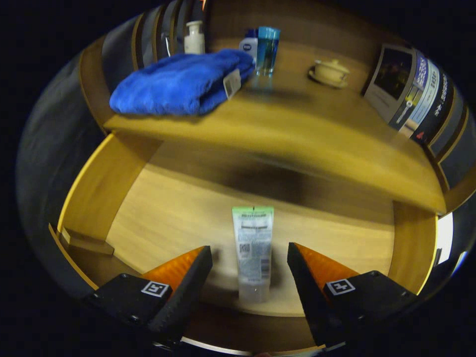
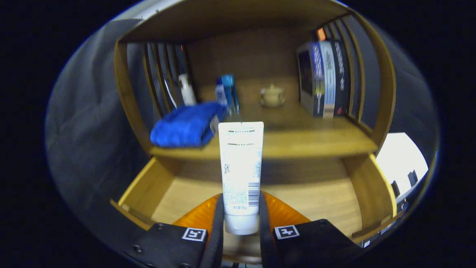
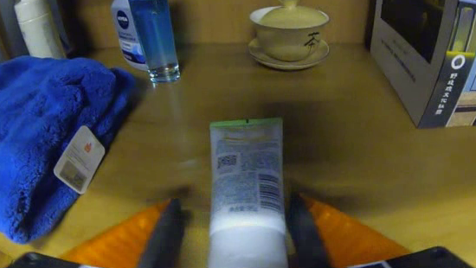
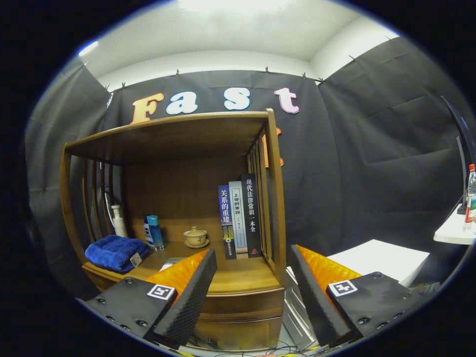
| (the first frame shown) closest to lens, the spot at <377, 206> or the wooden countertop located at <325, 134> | the wooden countertop located at <325, 134> |
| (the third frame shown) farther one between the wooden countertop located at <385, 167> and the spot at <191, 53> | the spot at <191, 53> |
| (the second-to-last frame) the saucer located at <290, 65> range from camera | 31.5 cm |
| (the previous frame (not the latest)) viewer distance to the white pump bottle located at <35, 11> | 22.6 cm |
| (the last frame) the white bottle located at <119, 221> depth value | 48.6 cm |
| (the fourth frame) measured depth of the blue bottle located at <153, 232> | 50.8 cm |
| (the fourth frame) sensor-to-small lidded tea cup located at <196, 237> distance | 52.9 cm |
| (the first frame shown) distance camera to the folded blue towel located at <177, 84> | 15.6 cm |
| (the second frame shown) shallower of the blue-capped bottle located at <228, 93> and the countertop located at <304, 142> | the countertop |
